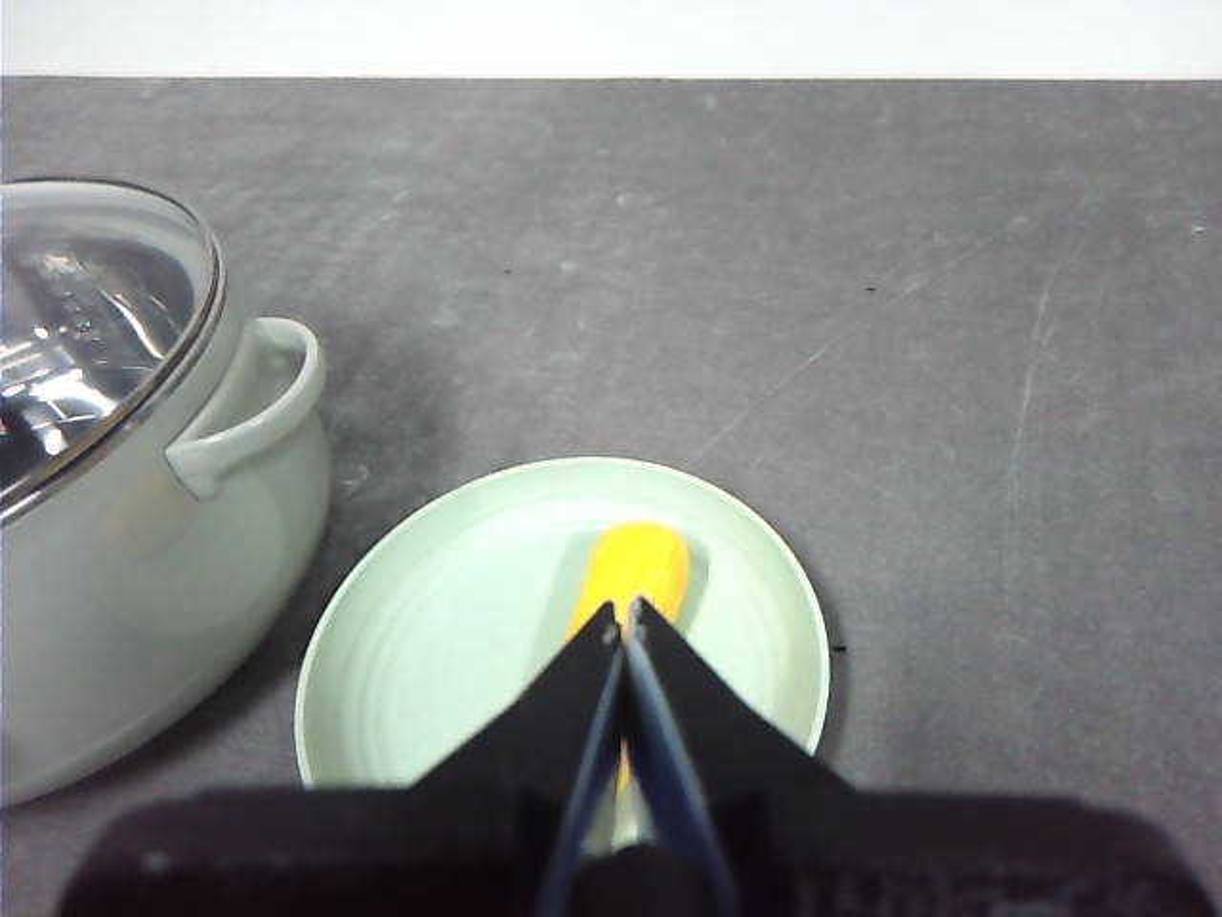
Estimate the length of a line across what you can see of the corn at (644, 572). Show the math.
Physical size ≈ 4.4 cm
Edge pixels: (582, 583), (689, 565)
Size in pixels = sqrt((689 - 582)^2 + (583 - 565)^2) = 109 px
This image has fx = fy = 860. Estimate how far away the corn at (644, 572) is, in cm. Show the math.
Distance = focal length * physical size / size in pixels = 860 * 4.4 / 109 = 34.7 cm
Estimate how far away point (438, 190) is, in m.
0.639
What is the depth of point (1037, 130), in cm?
61.5
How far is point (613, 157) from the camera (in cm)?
64.7
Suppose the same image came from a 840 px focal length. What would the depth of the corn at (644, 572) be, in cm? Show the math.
Distance = focal length * physical size / size in pixels = 840 * 4.4 / 109 = 33.9 cm
